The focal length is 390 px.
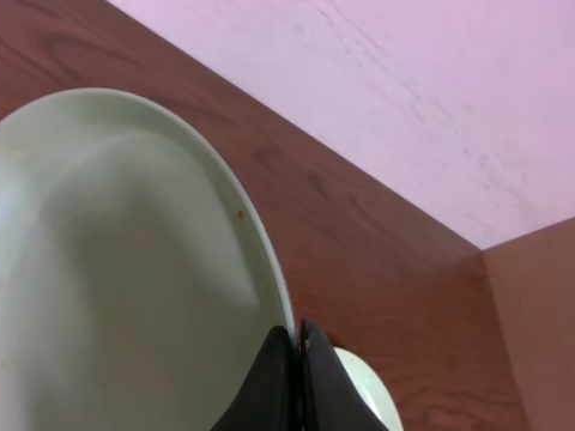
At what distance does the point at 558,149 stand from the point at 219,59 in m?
0.500

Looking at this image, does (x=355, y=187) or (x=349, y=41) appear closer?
(x=349, y=41)

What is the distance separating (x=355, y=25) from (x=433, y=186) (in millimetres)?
325

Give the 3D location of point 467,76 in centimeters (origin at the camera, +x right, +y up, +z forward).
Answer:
(22.1, 17.1, 47.5)

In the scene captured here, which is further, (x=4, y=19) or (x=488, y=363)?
(x=488, y=363)

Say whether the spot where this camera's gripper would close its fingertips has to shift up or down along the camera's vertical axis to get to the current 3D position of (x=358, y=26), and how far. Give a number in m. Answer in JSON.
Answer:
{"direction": "up", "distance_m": 0.242}

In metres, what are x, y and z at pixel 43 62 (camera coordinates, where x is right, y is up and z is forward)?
(-0.217, 0.136, 0.342)

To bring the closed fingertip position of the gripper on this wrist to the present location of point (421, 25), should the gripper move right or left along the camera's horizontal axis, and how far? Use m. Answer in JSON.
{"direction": "right", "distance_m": 0.148}

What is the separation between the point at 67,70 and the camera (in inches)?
13.99

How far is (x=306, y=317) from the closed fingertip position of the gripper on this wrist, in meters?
0.328

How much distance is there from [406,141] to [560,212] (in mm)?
348

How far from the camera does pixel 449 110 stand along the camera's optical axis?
1.703 feet

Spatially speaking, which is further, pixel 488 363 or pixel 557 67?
pixel 488 363

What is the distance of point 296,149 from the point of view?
54.0 centimetres

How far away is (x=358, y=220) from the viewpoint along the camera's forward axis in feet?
1.836

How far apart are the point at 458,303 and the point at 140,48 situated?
597 millimetres

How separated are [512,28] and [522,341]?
51.9cm

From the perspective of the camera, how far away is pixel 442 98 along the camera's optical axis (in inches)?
19.80

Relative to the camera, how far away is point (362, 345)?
449mm

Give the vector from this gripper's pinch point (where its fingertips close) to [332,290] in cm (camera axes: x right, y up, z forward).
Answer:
(5.3, -5.4, 36.3)

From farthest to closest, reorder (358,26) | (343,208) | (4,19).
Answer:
(343,208) > (358,26) > (4,19)

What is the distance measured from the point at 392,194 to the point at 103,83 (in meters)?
0.468

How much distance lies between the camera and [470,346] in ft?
1.991

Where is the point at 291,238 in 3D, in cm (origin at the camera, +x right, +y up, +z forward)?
(0.5, -2.7, 45.2)

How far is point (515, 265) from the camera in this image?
73.9 cm

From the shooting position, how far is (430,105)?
1.688 feet

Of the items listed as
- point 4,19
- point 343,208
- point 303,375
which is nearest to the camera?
point 303,375
